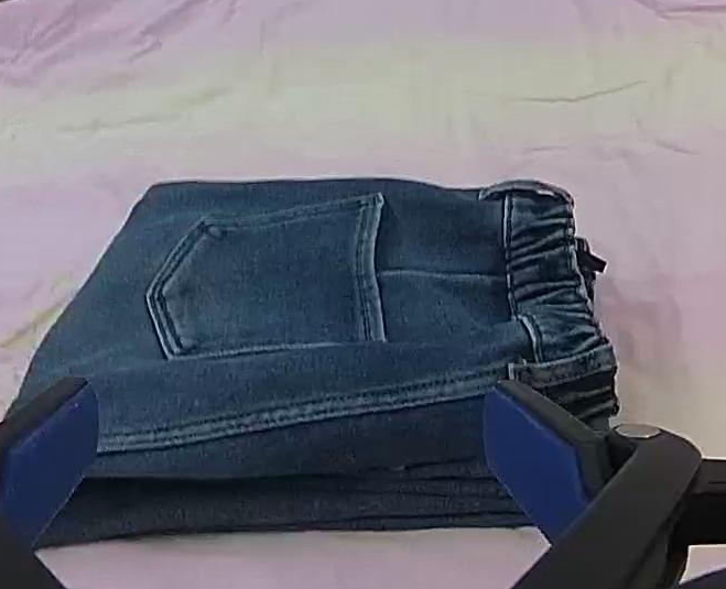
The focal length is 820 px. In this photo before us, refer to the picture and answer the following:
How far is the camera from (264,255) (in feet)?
1.55

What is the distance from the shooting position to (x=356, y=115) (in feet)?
2.34

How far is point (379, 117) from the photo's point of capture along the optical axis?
2.310 feet

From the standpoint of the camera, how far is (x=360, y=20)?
0.86 metres

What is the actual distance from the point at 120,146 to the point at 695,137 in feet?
1.65

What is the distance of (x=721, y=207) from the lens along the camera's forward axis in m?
0.56

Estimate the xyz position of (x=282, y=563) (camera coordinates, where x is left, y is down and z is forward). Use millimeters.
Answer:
(35, 125, 361)

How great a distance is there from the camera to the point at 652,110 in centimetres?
67.2

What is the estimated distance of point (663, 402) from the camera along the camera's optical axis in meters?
0.42

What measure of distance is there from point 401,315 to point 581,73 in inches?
16.78

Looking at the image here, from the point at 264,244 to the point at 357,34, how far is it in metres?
0.44

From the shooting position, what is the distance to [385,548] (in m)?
0.37

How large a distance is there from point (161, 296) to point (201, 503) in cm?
13.7

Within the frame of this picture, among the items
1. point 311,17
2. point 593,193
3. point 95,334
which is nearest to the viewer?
point 95,334

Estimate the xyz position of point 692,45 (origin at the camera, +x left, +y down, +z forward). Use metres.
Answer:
(-0.346, -0.246, 0.765)

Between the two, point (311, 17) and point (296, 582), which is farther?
point (311, 17)

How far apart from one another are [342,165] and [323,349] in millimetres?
289

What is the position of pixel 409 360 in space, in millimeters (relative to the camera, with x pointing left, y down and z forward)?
(-21, 30, 372)

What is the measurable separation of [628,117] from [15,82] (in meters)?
0.65

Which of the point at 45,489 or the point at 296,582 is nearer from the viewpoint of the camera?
the point at 45,489

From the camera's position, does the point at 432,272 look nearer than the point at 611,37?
Yes

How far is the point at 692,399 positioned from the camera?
0.42 metres

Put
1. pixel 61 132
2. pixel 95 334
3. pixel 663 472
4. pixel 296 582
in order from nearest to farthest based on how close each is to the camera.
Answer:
pixel 663 472
pixel 296 582
pixel 95 334
pixel 61 132
